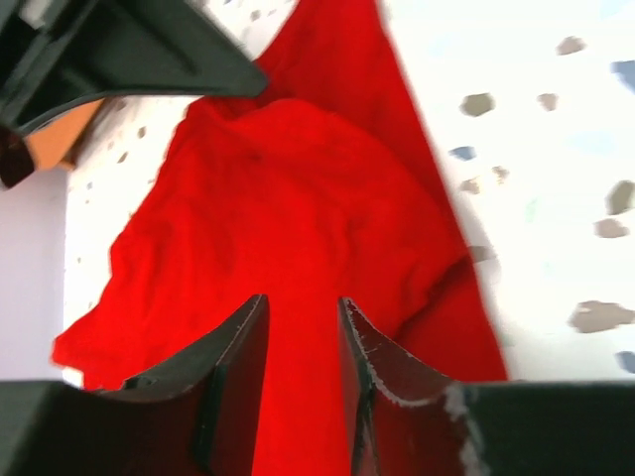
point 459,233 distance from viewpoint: 7.1 in
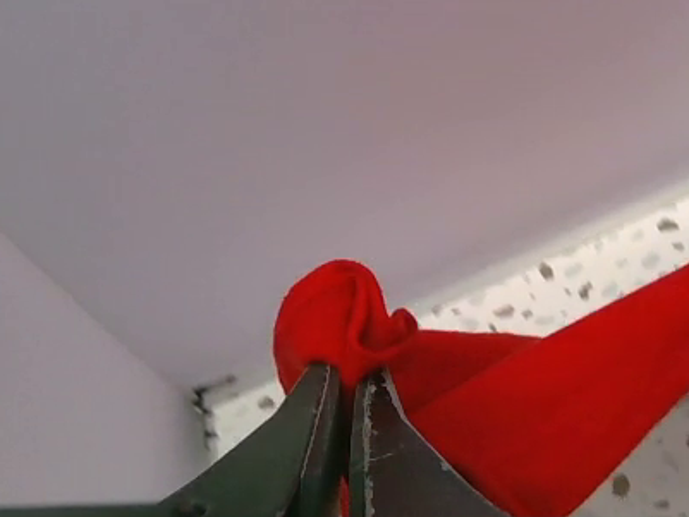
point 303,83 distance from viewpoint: 20.9 in
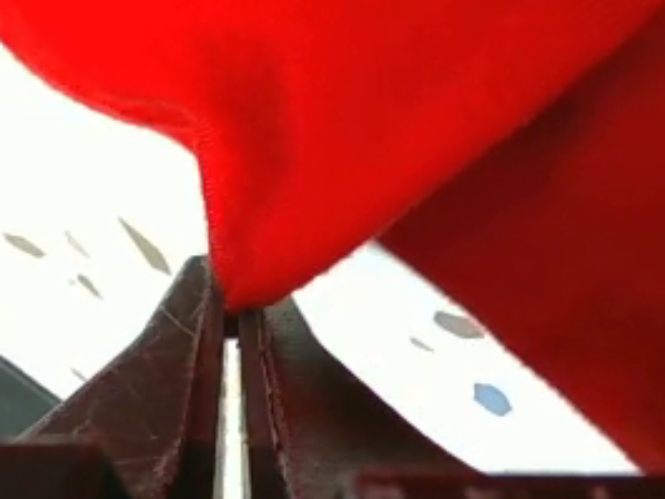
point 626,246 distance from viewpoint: 4.3 in
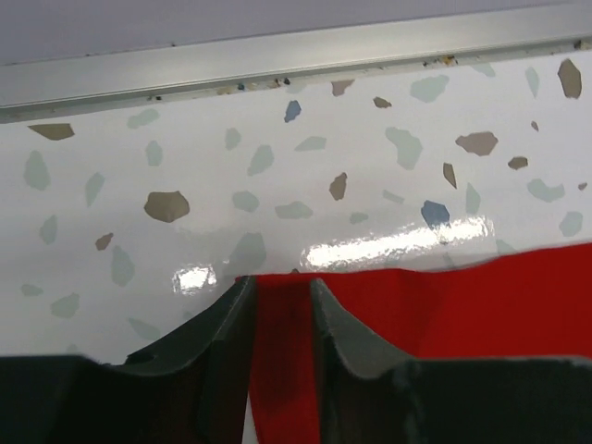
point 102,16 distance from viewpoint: 6.3 in
